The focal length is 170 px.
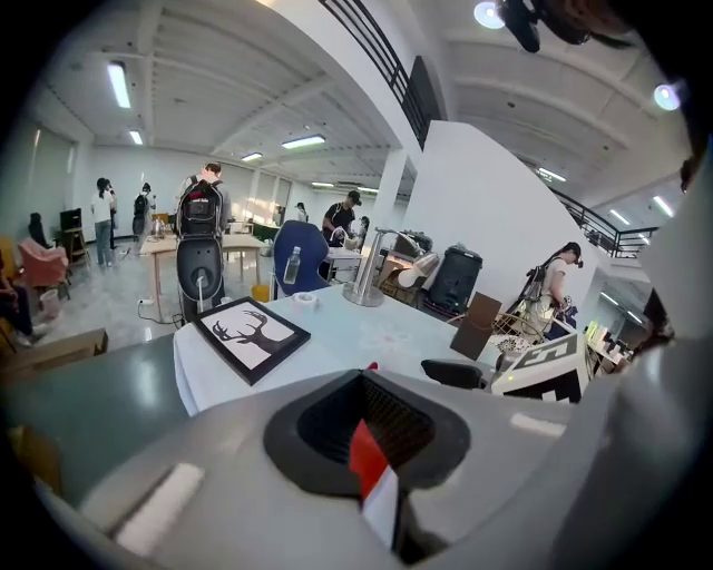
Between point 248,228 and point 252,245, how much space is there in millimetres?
3656

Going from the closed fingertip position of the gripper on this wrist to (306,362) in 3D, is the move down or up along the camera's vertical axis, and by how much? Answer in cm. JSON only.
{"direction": "down", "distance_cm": 7.6}

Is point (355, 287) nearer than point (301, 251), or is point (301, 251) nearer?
point (355, 287)

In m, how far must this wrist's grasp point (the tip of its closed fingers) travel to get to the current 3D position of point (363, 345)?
0.25

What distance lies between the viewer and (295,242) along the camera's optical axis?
3.752 feet

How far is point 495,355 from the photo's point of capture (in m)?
0.41

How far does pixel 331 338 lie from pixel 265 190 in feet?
20.20

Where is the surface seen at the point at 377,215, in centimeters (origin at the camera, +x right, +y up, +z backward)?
(29.1, 112.3, -250.3)

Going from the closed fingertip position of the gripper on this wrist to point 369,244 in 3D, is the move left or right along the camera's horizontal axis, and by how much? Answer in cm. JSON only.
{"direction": "right", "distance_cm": 16.4}

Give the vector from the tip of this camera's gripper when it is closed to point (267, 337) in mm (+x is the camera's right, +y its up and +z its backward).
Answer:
(-171, -38, -165)

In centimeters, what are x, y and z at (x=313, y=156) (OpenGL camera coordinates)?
(-110.5, 322.9, -346.5)

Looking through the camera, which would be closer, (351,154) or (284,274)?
(284,274)

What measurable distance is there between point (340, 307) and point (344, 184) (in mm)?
5259

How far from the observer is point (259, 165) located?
422.3 cm

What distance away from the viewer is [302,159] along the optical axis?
367.4 centimetres

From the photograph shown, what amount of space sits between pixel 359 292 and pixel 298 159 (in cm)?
495.7

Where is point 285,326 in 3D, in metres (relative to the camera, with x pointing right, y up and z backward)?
(-0.146, -0.080, -0.318)

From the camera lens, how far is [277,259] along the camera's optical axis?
1.07 metres

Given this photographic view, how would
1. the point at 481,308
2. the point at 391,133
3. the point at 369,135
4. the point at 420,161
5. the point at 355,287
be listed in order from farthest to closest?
the point at 420,161 → the point at 369,135 → the point at 391,133 → the point at 355,287 → the point at 481,308

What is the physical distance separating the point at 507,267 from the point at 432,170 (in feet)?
7.35

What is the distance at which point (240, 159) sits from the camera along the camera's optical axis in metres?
3.79

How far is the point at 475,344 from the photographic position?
0.37 metres

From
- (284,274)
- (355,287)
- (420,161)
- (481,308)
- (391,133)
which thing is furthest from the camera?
(420,161)

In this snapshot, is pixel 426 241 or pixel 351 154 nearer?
pixel 426 241

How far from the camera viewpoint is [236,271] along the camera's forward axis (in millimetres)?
2529

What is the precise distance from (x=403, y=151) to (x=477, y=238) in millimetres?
1903

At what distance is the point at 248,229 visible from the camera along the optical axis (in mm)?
4406
